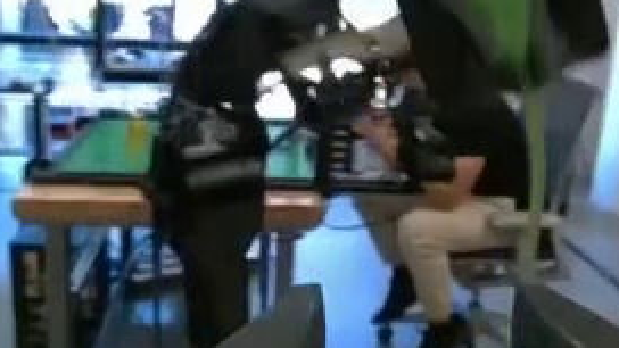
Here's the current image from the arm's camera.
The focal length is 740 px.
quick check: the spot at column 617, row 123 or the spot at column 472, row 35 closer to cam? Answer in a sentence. The spot at column 472, row 35 is in front.
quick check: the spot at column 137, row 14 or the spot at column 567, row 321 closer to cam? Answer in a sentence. The spot at column 567, row 321 is in front.
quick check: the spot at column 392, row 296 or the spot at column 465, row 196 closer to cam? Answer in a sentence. The spot at column 465, row 196 is in front.
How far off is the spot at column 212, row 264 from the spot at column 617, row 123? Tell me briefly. Best guess: 4.24m.
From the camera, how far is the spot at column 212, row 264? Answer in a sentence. The camera is 0.56m from the spot at column 212, row 264.
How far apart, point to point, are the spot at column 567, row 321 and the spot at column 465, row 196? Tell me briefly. About 2.47m, straight-line.
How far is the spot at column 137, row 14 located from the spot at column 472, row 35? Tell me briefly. Roughly 4.09m.
